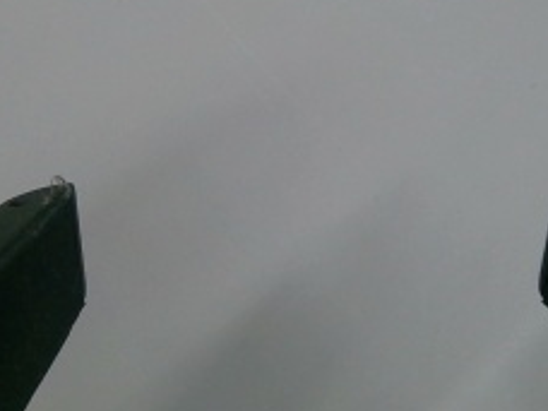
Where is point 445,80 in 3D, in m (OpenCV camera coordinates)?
(0.063, -0.046, 0.192)

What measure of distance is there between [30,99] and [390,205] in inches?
5.59

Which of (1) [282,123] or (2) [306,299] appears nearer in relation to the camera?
(2) [306,299]

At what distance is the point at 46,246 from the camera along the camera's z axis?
8.2 centimetres

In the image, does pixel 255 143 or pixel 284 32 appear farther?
pixel 284 32

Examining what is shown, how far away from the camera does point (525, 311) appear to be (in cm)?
14.7

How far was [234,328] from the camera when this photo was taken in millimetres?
149

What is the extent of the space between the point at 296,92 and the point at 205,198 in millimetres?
55

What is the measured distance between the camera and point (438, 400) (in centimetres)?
13.7

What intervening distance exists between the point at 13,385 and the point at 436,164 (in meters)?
0.14

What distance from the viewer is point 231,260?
159 mm

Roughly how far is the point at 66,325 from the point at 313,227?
0.292 ft

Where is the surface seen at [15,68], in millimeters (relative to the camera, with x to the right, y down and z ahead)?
(-107, -56, 208)

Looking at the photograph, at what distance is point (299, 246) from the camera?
0.528 feet

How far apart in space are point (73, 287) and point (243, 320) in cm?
6.6

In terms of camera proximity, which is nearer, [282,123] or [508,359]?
[508,359]

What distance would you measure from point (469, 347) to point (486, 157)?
6.4 centimetres

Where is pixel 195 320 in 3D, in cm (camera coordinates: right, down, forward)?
(-2.2, 3.3, 15.0)

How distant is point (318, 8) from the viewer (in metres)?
0.22

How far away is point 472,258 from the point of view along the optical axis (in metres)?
0.16

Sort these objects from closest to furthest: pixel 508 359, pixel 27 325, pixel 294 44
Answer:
pixel 27 325 → pixel 508 359 → pixel 294 44

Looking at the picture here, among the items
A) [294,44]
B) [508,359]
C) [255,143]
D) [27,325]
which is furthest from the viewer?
[294,44]

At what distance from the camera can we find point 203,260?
160mm
